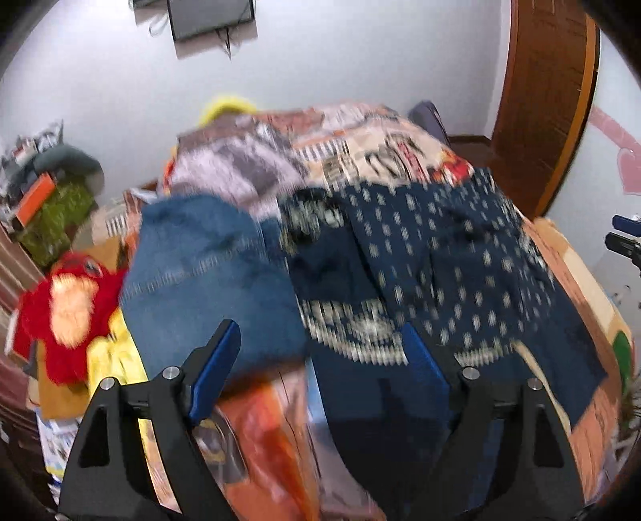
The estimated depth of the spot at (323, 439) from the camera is 20 cm.
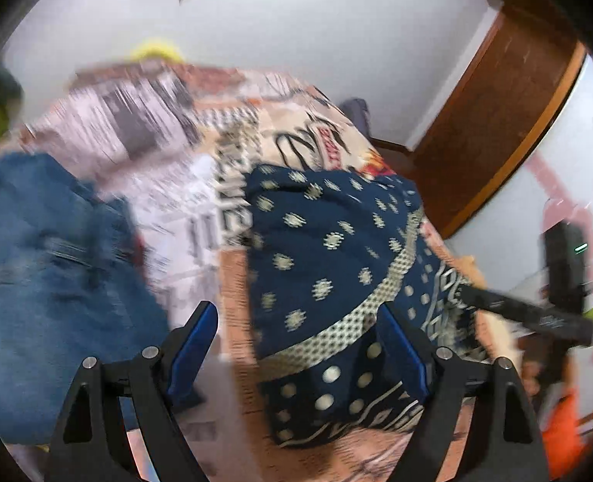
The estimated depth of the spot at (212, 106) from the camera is 40 cm.
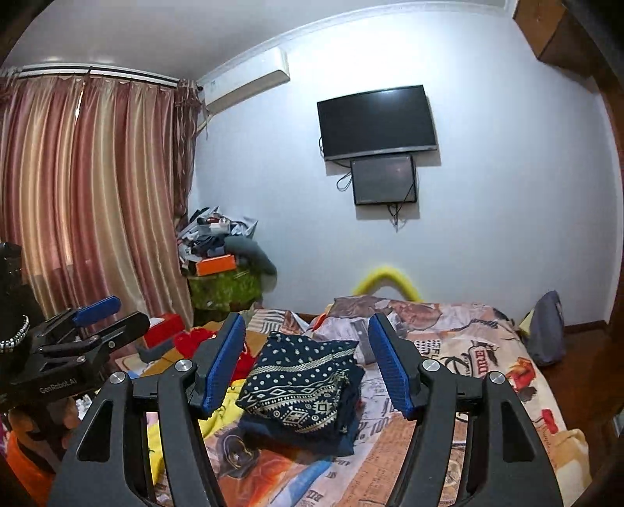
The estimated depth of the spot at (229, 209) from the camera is 196 cm.
